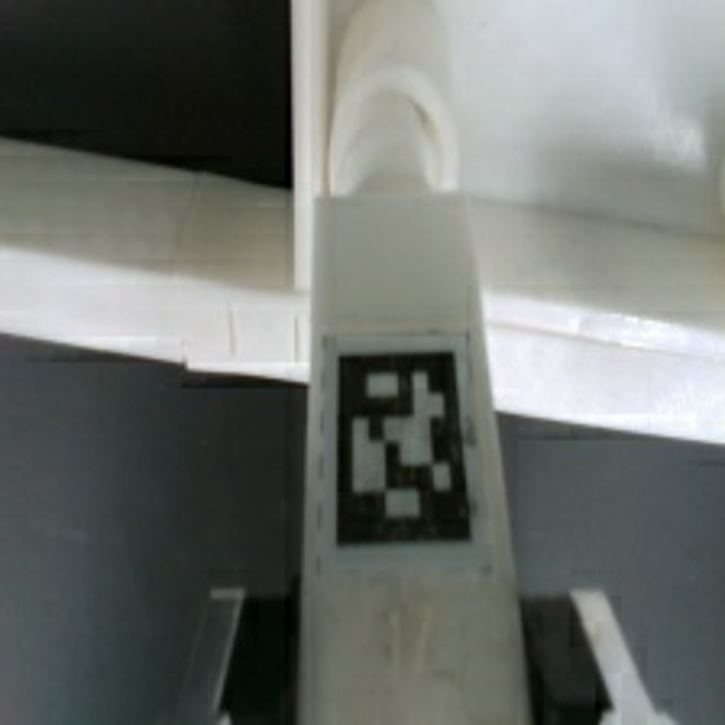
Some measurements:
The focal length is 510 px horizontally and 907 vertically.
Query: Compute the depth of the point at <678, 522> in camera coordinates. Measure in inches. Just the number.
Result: 9.0
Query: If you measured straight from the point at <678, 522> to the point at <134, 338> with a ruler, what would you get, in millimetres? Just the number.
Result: 227
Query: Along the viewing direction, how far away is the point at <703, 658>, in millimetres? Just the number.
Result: 275
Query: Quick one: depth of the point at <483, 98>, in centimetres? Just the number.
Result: 15.1
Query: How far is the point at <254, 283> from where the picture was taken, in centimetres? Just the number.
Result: 15.1
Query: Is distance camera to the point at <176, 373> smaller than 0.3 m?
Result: yes
